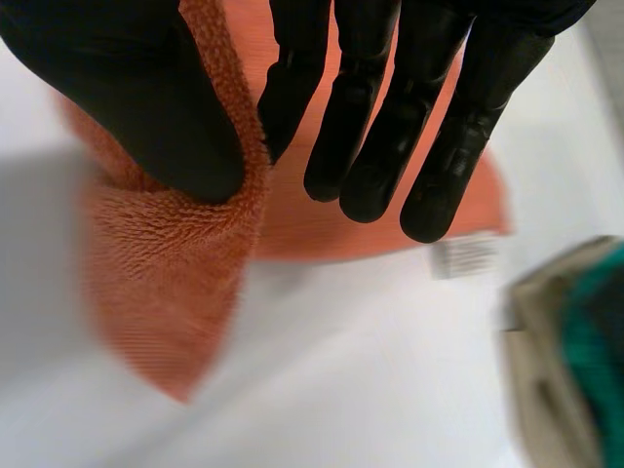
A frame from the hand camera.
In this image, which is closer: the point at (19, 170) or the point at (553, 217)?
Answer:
the point at (19, 170)
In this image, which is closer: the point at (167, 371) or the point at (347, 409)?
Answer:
the point at (167, 371)
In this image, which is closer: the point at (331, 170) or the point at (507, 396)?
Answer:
the point at (331, 170)
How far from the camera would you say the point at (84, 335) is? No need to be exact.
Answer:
0.15 m
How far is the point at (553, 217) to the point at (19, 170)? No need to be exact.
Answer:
0.43 m
